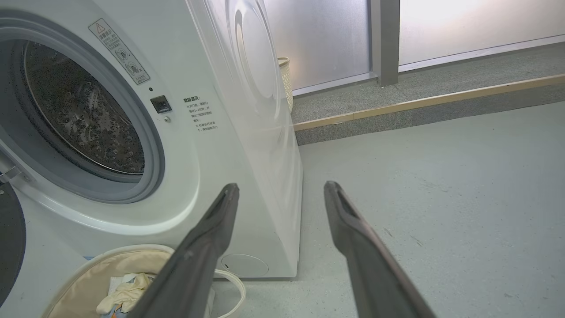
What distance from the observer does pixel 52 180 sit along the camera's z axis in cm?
42.1

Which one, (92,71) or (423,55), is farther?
(423,55)

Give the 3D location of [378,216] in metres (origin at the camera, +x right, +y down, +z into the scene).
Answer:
(0.282, 0.169, 0.632)

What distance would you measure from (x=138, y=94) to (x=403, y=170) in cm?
78.7

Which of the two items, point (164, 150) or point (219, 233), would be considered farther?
point (164, 150)

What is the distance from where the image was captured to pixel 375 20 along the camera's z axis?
0.986 metres

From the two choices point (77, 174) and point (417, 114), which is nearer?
point (77, 174)

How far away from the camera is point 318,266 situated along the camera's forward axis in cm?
54.8

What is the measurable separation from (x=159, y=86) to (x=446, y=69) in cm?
129.5

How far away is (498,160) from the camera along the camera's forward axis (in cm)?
68.3

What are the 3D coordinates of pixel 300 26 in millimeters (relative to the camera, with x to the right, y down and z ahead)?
(98, -672, 1101)

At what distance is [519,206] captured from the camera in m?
0.536

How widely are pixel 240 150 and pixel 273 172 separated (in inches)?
5.35

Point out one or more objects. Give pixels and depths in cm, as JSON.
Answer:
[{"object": "white washing machine", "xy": [229, 168], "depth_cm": 33.0}, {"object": "cream basket", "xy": [83, 282], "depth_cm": 45.6}, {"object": "yellow edge strip", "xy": [419, 103], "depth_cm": 88.7}]

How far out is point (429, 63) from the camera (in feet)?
3.500

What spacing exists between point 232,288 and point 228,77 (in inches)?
20.07

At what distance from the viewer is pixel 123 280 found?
0.502m

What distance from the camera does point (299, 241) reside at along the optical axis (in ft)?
1.939
